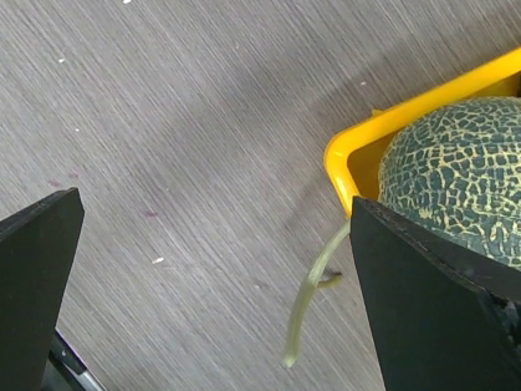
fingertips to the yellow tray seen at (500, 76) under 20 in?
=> Yep
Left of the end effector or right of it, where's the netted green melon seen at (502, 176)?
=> Right
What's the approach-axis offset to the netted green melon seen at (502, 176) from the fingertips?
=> Approx. 4.1 cm
